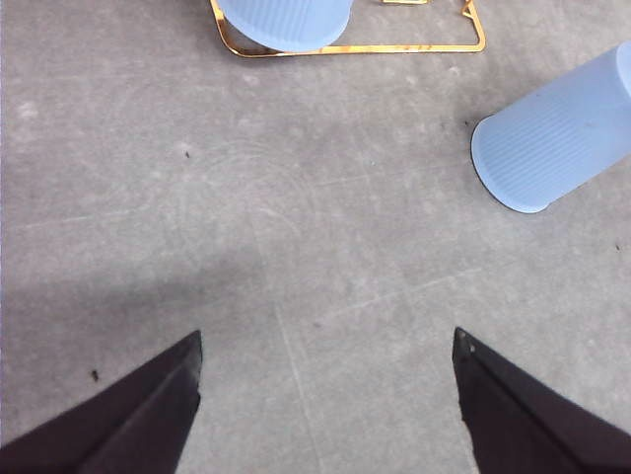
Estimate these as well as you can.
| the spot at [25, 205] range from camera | 22 centimeters |
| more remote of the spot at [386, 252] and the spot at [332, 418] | the spot at [386, 252] |
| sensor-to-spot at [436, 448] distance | 26 centimeters |
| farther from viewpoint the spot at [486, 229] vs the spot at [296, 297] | the spot at [486, 229] |
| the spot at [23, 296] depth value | 21 centimeters |
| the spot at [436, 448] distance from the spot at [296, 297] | 12 centimeters |
